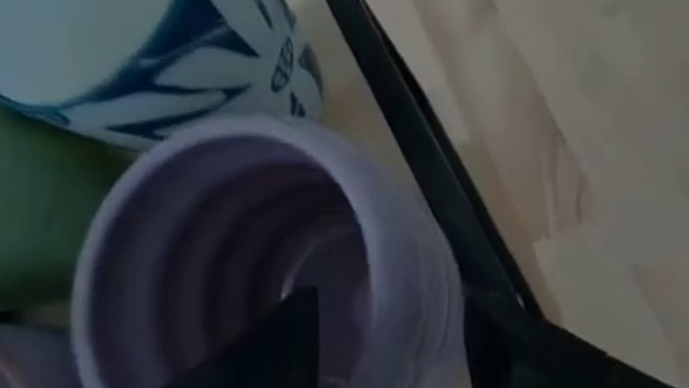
depth of pixel (54, 49)
Give it in inches. Digits only.
5.9
Would you say pixel (394, 68) is behind pixel (493, 89), depth-wise, from the camera's view? (Y/N)
N.
Guess how far pixel (89, 298) is from the lens. Give it in inches. Digits only.
5.0
Tell me how far it is between pixel (173, 323) and pixel (54, 49). Give it in inches. Digits only.
3.2
